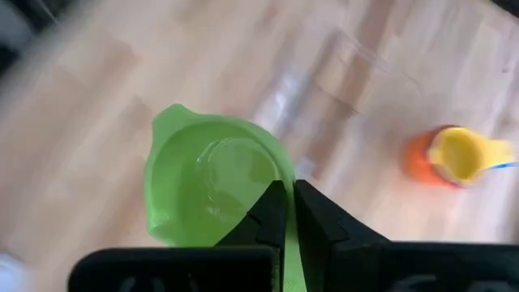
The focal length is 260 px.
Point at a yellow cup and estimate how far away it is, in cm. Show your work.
Position in the image: (464, 153)
Edges: (462, 185), (479, 134)
Size in the image = √((479 − 462)² + (185 − 134)²) = 54 px
Actual size ≈ 7.1 cm
Depth = focal length × actual size / size in the image = 260 × 7.1 / 54 = 34.2 cm
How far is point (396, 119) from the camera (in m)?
0.40
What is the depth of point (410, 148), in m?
0.39
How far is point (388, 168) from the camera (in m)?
0.39
